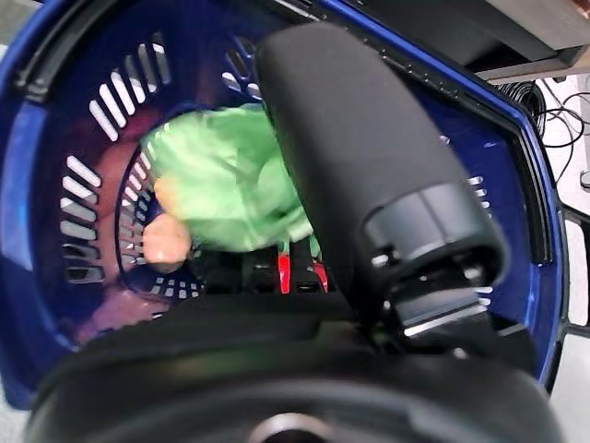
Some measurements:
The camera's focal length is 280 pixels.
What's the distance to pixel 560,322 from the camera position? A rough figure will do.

About 0.26 m from the camera.

